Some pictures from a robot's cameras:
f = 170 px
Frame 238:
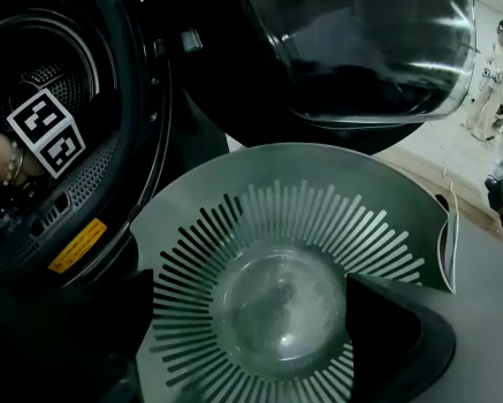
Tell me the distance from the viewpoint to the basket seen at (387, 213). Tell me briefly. About 0.200 meters from the camera.
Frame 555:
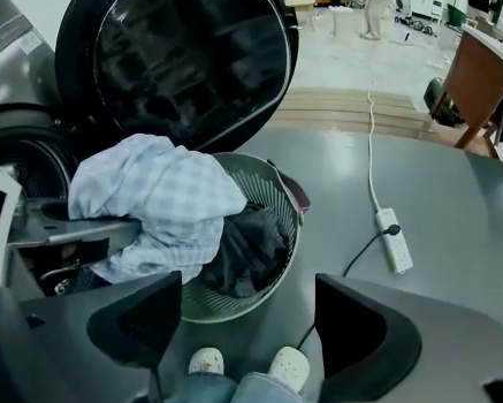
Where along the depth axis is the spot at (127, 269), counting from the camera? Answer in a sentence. It's about 0.147 meters away.
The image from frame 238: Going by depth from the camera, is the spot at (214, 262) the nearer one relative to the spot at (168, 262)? No
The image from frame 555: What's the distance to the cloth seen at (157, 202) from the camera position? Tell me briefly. 0.151 meters.
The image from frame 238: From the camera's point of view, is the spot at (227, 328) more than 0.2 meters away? Yes
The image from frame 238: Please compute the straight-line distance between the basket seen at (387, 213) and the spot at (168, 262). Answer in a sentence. The distance is about 0.306 meters.
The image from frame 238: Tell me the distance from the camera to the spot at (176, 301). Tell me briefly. Roughly 0.235 meters.
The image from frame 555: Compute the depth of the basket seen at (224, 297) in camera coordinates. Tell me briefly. About 0.416 meters from the camera.
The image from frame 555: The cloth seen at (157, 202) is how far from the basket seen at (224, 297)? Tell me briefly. Approximately 0.363 meters.
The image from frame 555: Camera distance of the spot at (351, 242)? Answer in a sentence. Its depth is about 0.500 meters.
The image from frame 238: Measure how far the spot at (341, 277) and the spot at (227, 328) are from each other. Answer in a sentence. I'd say 0.269 meters.
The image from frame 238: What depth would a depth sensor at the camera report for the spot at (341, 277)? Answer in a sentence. It's about 0.345 meters away.
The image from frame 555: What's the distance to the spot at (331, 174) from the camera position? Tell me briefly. 0.607 meters, roughly.
